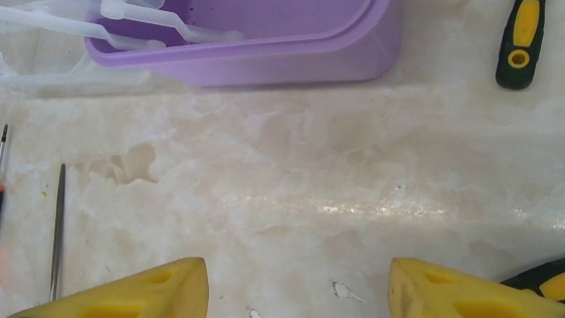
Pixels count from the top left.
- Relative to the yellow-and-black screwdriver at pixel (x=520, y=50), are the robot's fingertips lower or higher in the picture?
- The robot's fingertips are lower in the picture.
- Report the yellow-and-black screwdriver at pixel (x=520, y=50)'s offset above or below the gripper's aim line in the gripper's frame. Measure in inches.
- Move the gripper 1.1 inches up.
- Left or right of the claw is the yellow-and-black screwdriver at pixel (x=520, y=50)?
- I'm going with right.
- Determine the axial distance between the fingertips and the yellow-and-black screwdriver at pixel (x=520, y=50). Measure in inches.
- Close to 3.9 inches.
